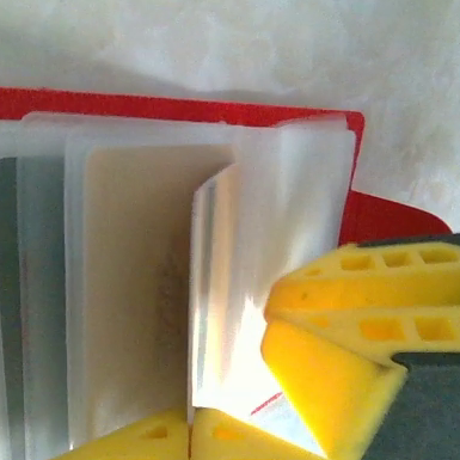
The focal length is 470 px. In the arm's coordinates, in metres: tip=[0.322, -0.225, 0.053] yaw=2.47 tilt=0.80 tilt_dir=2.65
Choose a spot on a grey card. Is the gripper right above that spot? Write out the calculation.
Grey card: pixel (6, 330)
Where the gripper would land: (116, 384)
Error right in the image ≈ -0.023 m
Error up in the image ≈ 0.020 m
Image right, in the arm's axes = (cos(yaw), sin(yaw)) = (cos(2.47), sin(2.47)) = (-0.783, 0.622)
Image up, in the arm's axes = (-sin(yaw), cos(yaw)) = (-0.622, -0.783)
Move = error right × image right + error up × image up = -0.023 × (-0.783, 0.622) + 0.020 × (-0.622, -0.783) = (0.006, -0.030) m
New position = tip + move = (0.322, -0.225) + (0.006, -0.030) = (0.328, -0.255) m
Distance to move = √(0.006² + (-0.030)²) = 0.031 m
Lined up (within 0.02 m)? 0.031 ≥ 0.02, so no
